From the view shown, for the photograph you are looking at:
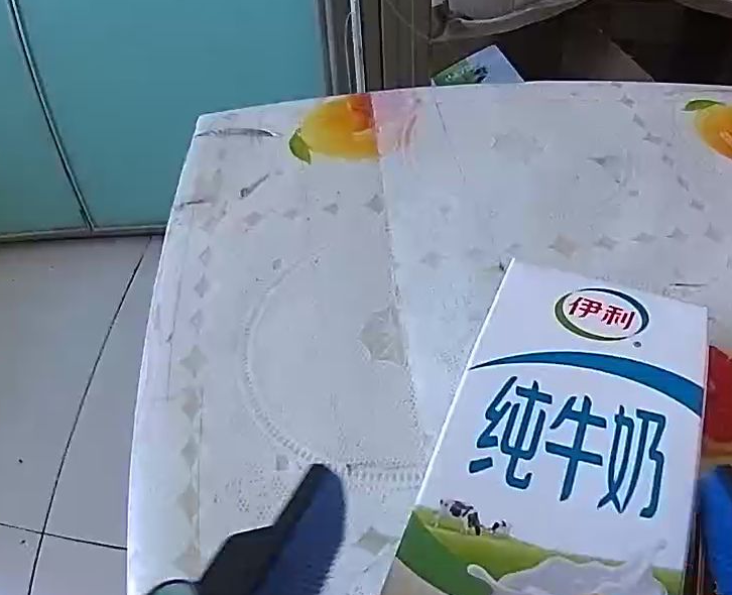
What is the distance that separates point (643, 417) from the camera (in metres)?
0.113

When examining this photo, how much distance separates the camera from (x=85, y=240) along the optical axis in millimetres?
958

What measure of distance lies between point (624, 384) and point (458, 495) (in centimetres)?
4.3

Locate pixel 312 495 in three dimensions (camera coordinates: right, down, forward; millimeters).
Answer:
(-10, 33, 101)

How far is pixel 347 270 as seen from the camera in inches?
7.90

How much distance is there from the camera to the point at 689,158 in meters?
0.231

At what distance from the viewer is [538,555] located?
9.7 centimetres

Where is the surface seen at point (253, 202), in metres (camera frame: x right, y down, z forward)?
(-0.043, -0.035, 0.228)

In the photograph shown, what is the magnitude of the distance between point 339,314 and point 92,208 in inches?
32.61

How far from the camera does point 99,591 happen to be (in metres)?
0.580

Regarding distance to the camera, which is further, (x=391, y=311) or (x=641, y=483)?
(x=391, y=311)

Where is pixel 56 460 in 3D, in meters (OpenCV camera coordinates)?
(-0.400, 0.192, 0.695)

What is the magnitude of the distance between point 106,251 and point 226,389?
85.4cm

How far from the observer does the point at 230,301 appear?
7.75 inches

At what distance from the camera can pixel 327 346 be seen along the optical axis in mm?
181

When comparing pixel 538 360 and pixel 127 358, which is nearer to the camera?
pixel 538 360

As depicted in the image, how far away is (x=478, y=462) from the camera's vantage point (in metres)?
0.111

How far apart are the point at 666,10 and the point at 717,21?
4.46 inches

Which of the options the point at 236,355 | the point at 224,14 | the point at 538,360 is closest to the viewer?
the point at 538,360

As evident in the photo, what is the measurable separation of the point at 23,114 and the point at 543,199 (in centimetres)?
81.8

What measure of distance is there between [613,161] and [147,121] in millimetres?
687

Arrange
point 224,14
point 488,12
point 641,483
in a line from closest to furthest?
point 641,483, point 488,12, point 224,14

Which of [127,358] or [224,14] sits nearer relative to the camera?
[224,14]
